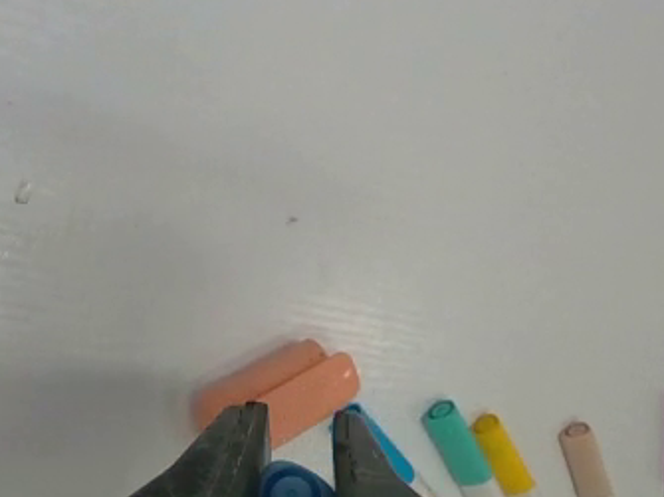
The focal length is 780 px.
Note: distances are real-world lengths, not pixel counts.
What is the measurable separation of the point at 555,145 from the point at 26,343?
19.9cm

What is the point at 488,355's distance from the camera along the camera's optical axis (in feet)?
0.897

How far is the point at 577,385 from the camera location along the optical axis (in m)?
0.300

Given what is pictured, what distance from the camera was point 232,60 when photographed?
0.220 m

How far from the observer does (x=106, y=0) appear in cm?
20.0

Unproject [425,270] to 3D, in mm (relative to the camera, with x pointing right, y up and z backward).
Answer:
(31, -8, -257)

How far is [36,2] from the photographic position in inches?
7.52

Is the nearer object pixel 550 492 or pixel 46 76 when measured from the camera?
pixel 46 76

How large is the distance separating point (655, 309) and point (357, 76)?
0.565ft

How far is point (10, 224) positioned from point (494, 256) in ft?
0.527

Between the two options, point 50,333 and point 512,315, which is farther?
point 512,315

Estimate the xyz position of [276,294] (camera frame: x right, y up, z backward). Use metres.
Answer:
(-0.016, -0.014, -0.226)

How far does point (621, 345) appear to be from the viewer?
0.314 meters

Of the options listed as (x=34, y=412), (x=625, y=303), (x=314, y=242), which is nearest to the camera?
(x=34, y=412)

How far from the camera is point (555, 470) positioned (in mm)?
293

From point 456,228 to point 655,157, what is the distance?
113mm

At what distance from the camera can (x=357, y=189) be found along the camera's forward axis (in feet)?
0.795

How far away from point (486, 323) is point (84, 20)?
0.527 feet

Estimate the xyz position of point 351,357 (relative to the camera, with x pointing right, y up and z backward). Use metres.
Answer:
(0.006, -0.034, -0.241)

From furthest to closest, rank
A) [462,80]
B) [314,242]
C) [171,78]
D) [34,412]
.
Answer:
[462,80]
[314,242]
[171,78]
[34,412]

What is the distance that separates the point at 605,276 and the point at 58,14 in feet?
0.719

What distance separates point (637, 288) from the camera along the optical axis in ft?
1.049

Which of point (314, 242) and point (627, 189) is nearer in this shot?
point (314, 242)
